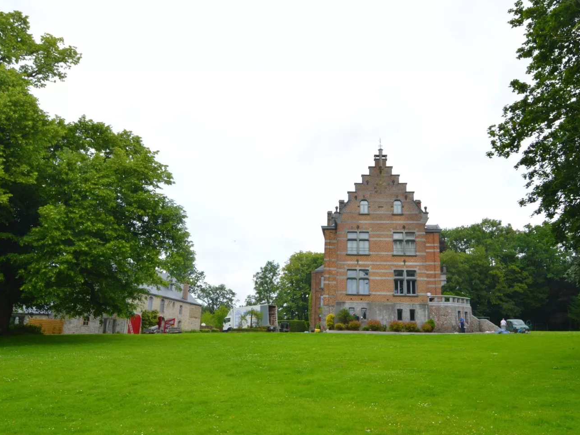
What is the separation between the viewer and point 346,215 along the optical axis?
43.1 metres

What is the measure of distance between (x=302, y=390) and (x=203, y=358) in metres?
6.84

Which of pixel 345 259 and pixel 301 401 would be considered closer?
pixel 301 401

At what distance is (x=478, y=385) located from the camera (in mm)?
12464

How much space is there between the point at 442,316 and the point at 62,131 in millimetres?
30827

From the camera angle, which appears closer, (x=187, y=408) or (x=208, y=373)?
(x=187, y=408)

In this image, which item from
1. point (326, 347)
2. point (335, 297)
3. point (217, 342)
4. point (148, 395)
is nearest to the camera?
point (148, 395)

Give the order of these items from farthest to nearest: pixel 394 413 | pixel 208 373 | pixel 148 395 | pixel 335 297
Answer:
pixel 335 297 > pixel 208 373 > pixel 148 395 > pixel 394 413

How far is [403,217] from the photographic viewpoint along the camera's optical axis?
1676 inches

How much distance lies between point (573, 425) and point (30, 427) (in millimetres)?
10714

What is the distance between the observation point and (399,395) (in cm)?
1182

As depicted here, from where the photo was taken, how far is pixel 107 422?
10317mm

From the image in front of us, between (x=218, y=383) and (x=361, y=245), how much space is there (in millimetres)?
30391

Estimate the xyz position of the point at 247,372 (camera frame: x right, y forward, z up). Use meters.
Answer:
(-1.31, 15.19, -4.84)

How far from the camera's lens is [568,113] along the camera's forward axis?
14.5 m

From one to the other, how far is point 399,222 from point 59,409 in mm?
34748

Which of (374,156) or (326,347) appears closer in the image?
(326,347)

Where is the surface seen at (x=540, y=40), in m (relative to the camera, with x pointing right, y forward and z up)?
(7.65, 14.56, 5.40)

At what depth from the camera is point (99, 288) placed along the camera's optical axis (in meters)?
26.0

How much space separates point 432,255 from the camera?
41.5m

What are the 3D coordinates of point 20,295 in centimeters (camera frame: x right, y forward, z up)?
(-1493, 2748, -432)

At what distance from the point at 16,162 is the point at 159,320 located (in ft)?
97.8

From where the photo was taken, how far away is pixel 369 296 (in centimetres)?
4119
